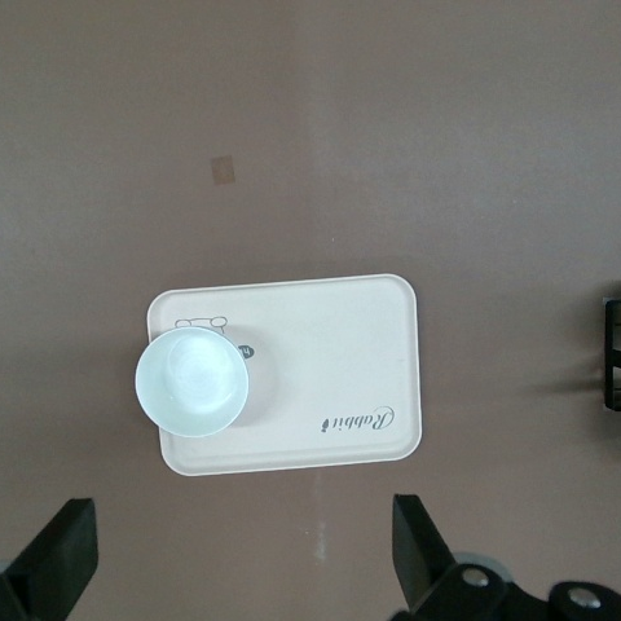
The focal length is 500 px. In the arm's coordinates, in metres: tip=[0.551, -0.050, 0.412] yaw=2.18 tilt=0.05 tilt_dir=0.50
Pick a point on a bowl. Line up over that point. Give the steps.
Bowl: at (194, 381)
Where the gripper would land: (271, 321)
Error right in the image: about -0.088 m
Error up in the image: about -0.064 m
Image right, in the arm's axes = (cos(yaw), sin(yaw)) = (cos(2.18), sin(2.18)) = (-0.572, 0.820)
Image up, in the arm's axes = (-sin(yaw), cos(yaw)) = (-0.820, -0.572)
Move = error right * image right + error up * image up = -0.088 * (-0.572, 0.820) + (-0.064) * (-0.820, -0.572) = (0.103, -0.036) m
New position = tip + move = (0.551, -0.050) + (0.103, -0.036) = (0.654, -0.086) m
Length of the move = sqrt(0.103^2 + (-0.036)^2) = 0.109 m
Already lined up (within 0.02 m)? 0.109 >= 0.02, so no
